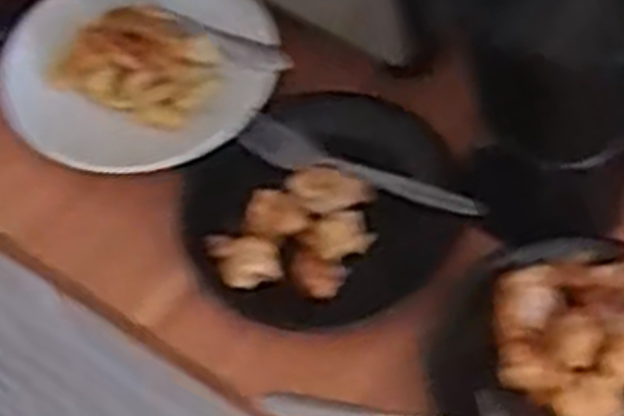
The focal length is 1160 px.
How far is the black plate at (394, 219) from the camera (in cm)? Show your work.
Opposite edges: (181, 221), (472, 221)
Physical size ≈ 15.3 cm
Size in pixels = 472 - 181 = 291 px
Distance = focal length * physical size / size in pixels = 1160 * 15.3 / 291 = 61.0 cm
